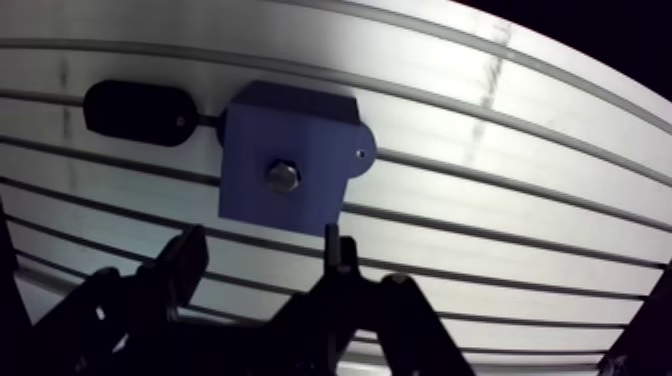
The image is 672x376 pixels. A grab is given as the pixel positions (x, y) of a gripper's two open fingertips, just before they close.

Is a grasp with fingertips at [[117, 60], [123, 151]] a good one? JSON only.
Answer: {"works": true}

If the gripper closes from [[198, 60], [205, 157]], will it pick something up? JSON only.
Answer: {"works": false, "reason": "slips"}

